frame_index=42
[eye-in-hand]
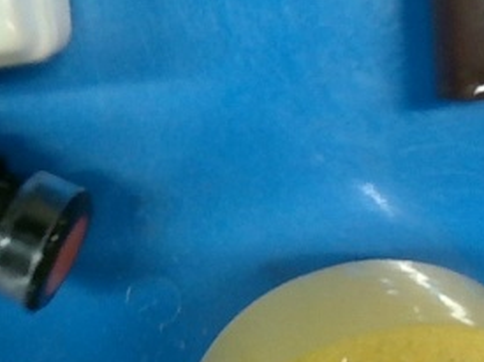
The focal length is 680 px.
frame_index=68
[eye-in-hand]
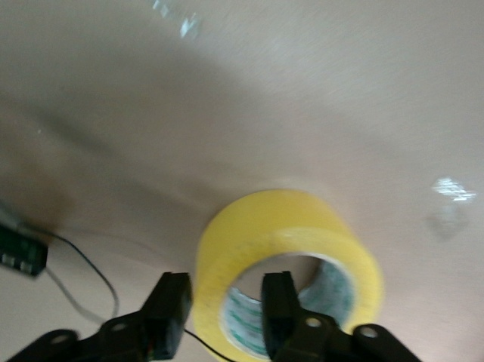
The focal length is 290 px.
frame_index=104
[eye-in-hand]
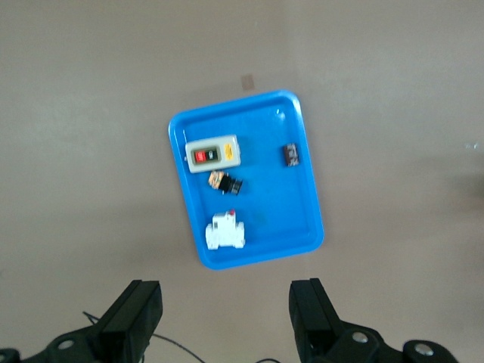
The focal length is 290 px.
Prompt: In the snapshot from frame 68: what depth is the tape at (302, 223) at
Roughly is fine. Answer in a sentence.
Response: I'd say 14 cm.

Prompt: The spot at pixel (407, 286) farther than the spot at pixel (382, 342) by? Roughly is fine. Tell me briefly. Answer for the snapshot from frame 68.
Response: 15 cm, approximately.

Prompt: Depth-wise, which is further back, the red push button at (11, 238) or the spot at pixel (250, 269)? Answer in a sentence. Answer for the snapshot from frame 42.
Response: The spot at pixel (250, 269) sits farther back.

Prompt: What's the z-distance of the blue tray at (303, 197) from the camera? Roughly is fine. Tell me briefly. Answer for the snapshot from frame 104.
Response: 62 cm or so.

